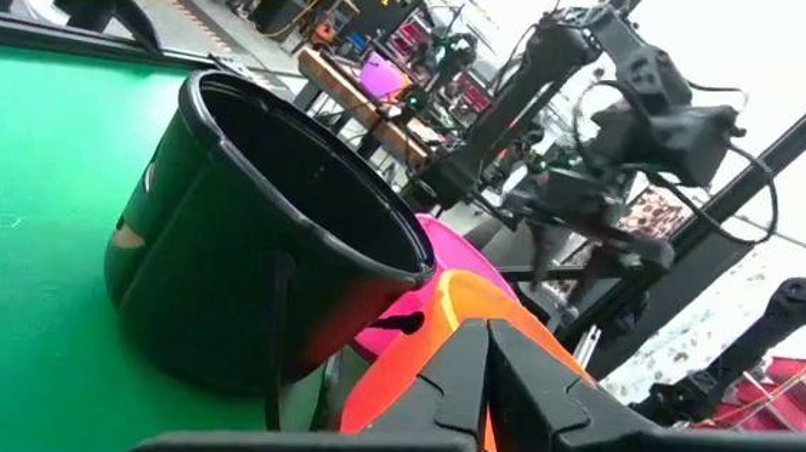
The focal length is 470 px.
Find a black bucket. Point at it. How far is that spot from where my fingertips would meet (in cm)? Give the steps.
Where the fingertips would meet: pixel (491, 342), depth ≈ 11.0 cm
Black bucket: pixel (255, 192), depth ≈ 20.5 cm
Ahead = object depth - fingertip depth = 20.5 - 11.0 = 9.5 cm
Right of the fingertips ≈ -9.5 cm
Down from the fingertips ≈ -5.0 cm
Straight-line distance = sqrt(ahead^2 + right^2 + down^2) = sqrt(9.5^2 + (-9.5)^2 + (-5.0)^2) = 14.3 cm
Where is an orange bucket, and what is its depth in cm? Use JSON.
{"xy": [468, 298], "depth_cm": 34.0}
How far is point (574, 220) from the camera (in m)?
0.484
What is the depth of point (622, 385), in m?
3.268
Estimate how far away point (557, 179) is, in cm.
46.2
